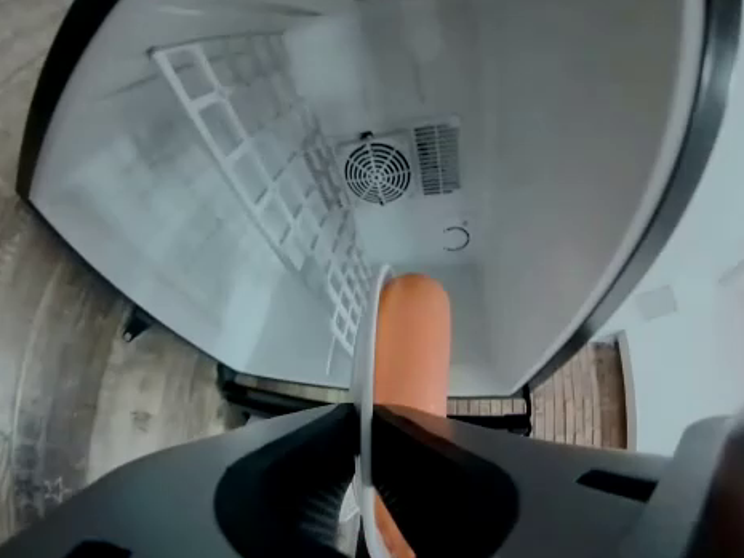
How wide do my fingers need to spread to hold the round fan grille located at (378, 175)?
7.8 centimetres
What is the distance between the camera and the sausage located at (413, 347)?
11.9 centimetres
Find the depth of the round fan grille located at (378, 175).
27.8 centimetres
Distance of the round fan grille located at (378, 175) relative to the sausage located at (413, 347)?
23.3 centimetres
